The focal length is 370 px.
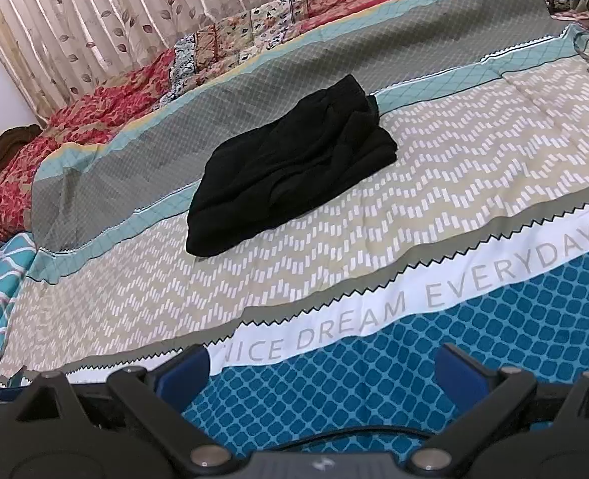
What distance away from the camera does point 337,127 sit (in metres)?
0.438

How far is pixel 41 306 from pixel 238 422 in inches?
27.23

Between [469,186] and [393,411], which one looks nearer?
[393,411]

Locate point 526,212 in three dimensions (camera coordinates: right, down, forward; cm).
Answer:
(18.3, -2.4, 25.9)

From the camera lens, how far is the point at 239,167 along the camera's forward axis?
51.6cm

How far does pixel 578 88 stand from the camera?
0.333m

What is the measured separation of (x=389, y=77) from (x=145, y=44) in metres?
1.150

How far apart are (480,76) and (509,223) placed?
327mm

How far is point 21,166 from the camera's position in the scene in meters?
0.976

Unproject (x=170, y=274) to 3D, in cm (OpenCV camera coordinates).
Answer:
(-16.7, 4.5, 48.6)

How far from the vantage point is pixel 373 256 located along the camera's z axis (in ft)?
1.048

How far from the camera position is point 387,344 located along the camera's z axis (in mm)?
250

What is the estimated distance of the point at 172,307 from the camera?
0.430 meters

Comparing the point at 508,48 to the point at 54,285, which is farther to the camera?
the point at 54,285

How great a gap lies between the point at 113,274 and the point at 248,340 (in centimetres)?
37.6

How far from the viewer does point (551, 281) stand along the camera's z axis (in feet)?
0.699

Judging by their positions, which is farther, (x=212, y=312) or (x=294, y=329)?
(x=212, y=312)
